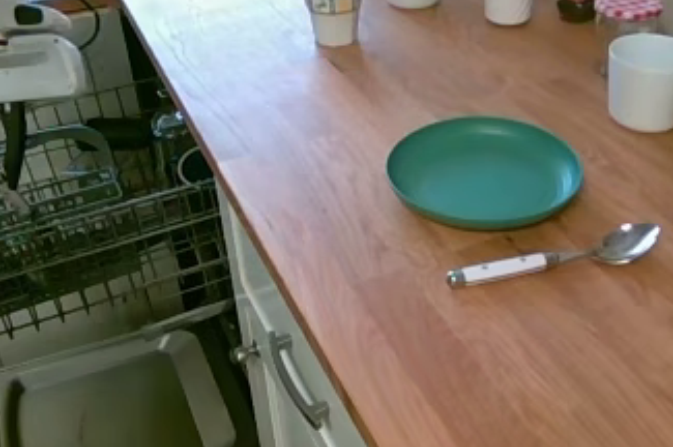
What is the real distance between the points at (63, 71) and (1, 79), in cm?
7.1
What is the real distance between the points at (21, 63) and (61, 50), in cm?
4.9
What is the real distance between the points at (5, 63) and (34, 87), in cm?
4.5
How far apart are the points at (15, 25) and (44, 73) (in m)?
0.06
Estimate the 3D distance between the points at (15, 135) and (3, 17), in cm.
13.4
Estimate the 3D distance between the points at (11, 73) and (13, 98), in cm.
2.9
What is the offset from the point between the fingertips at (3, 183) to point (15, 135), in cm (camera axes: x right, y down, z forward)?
1.8, -5.5, -0.6
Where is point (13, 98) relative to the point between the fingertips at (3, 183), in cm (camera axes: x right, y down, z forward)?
1.7, -9.8, -1.0
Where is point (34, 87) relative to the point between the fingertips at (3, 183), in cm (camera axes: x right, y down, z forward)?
4.2, -11.0, -1.2
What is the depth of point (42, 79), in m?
0.93
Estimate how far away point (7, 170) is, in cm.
92.8
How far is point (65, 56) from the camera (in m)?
0.93
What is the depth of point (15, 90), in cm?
92.5
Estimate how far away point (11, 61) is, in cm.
92.9
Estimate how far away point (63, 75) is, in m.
0.93
